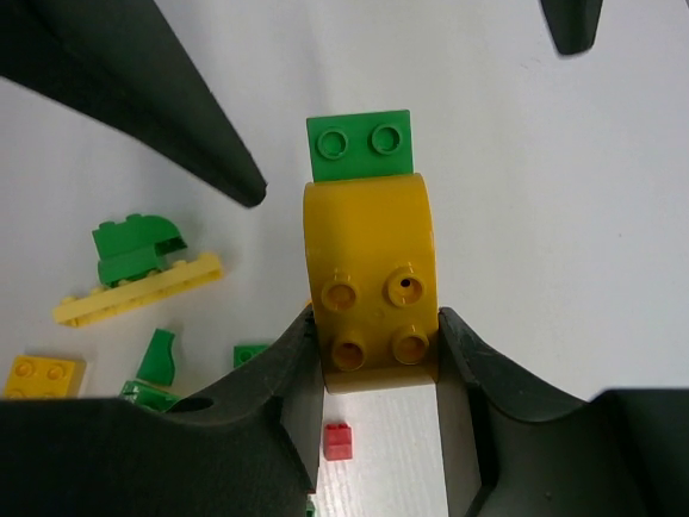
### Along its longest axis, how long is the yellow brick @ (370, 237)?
5.8 cm.

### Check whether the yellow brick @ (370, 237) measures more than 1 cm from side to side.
Yes.

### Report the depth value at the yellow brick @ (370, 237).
11.7 cm.

